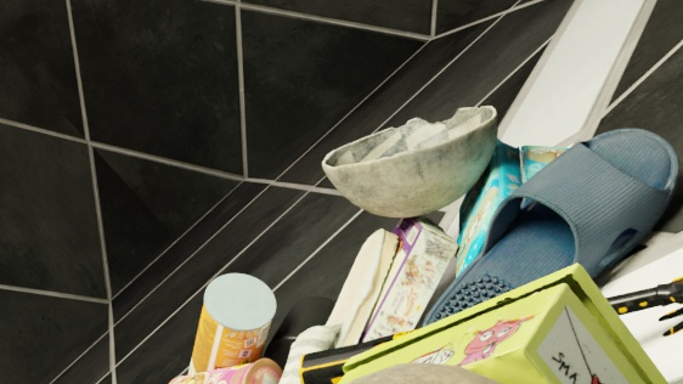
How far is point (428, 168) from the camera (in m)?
1.058
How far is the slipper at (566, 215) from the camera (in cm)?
89.8
